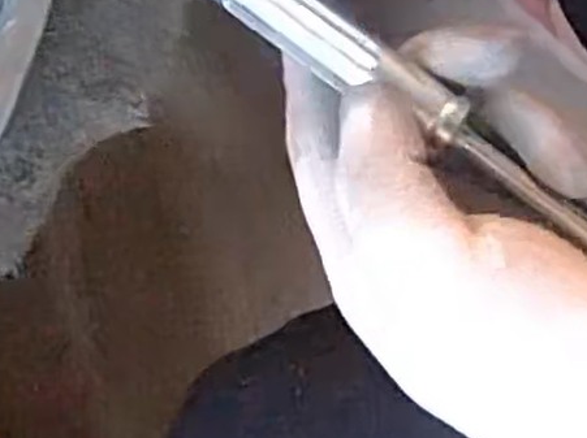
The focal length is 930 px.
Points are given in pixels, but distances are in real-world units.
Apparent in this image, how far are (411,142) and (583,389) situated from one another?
6.6 centimetres

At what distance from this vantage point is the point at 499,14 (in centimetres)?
88.2

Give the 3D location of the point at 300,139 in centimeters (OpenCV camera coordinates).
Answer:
(0.2, -2.2, 25.1)

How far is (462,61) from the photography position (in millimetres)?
230

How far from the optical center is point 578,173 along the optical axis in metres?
0.231

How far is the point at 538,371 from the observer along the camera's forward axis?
21.0 cm

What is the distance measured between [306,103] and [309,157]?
1.5 cm

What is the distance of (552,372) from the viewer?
20.9cm

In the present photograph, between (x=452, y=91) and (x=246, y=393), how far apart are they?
28.0 centimetres

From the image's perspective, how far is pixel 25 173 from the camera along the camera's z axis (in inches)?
11.46

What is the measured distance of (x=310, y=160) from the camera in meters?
0.249

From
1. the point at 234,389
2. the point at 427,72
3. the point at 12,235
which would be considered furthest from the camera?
the point at 234,389

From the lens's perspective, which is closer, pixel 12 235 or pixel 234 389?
pixel 12 235

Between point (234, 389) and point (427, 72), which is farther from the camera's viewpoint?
point (234, 389)

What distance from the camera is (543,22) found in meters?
0.833

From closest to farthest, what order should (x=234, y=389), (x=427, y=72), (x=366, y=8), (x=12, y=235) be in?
(x=427, y=72), (x=12, y=235), (x=234, y=389), (x=366, y=8)

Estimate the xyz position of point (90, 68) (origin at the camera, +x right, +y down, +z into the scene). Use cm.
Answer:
(-6.3, -4.7, 28.7)

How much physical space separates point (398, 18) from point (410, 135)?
69.9cm

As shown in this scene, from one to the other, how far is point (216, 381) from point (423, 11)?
0.524 m

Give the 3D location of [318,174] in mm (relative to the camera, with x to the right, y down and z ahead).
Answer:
(7, -12, 247)

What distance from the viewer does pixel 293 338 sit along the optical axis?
19.10 inches
